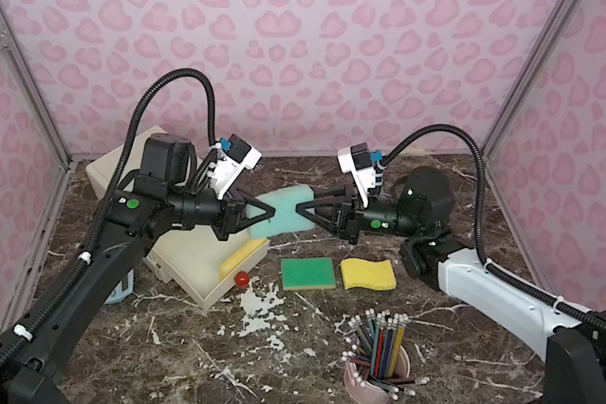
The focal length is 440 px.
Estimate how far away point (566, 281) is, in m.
0.99
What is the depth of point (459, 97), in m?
1.14
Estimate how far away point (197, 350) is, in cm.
89.0
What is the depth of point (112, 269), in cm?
50.7
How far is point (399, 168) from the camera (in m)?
1.20
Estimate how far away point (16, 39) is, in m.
0.99
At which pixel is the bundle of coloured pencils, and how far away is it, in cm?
(374, 341), 77.7 cm
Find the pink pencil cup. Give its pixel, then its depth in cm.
(362, 394), 82.5 cm
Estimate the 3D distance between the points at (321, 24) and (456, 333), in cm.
72.0
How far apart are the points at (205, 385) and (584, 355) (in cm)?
62.2
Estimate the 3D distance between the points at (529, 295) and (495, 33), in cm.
71.6
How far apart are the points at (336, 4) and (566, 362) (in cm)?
77.9
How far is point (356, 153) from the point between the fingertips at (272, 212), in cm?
16.3
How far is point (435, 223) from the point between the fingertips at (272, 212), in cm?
24.6
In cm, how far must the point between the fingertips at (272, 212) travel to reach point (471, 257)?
29.5
